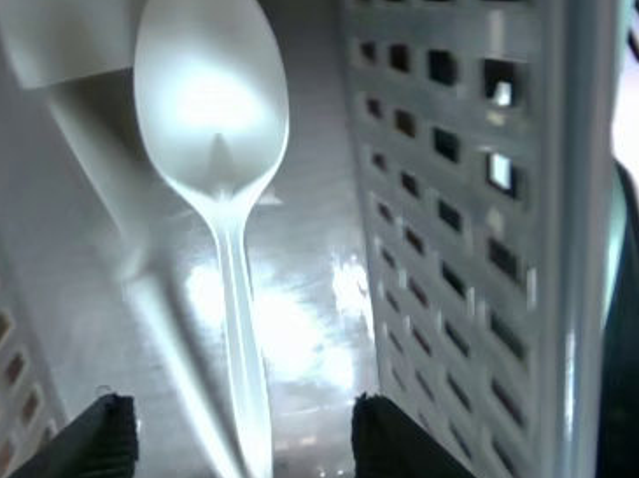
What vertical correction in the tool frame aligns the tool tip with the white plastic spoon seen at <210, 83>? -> The up/down move of the end effector in its own frame that lines it up with the white plastic spoon seen at <210, 83> is 4.0 cm up.
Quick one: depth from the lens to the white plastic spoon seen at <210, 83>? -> The white plastic spoon seen at <210, 83> sits about 15.0 cm away.
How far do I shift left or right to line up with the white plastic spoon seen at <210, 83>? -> Best guess: 0.6 cm left.
